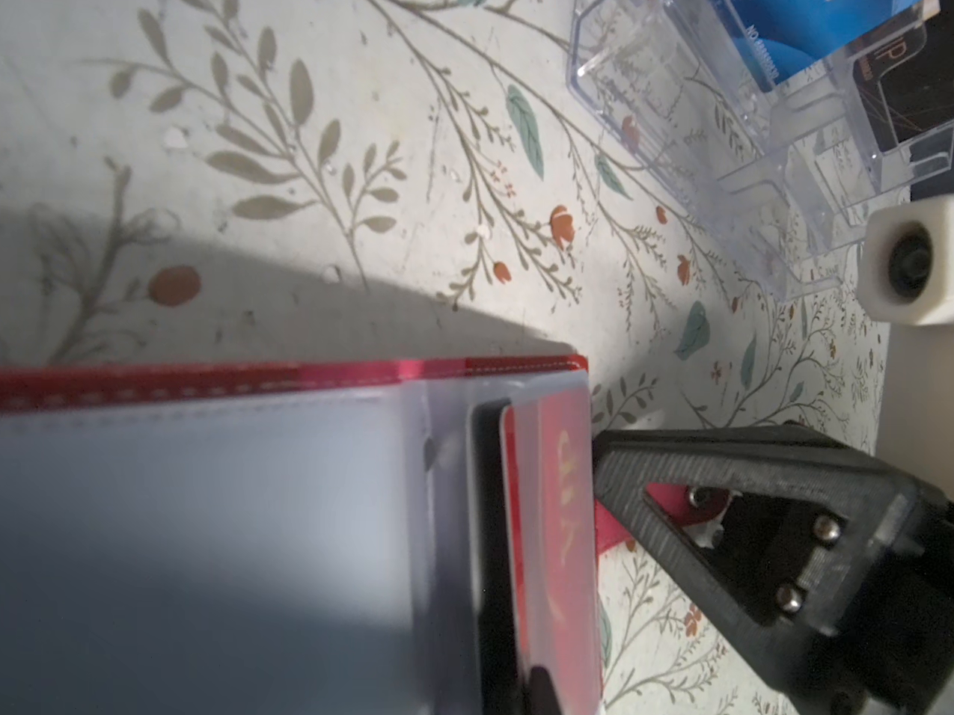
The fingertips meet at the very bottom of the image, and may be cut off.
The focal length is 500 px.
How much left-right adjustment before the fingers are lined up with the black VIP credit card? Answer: Right: 17.7 centimeters.
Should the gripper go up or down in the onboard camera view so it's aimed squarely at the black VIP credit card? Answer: Up.
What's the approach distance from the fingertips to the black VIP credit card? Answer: 18.7 centimeters.
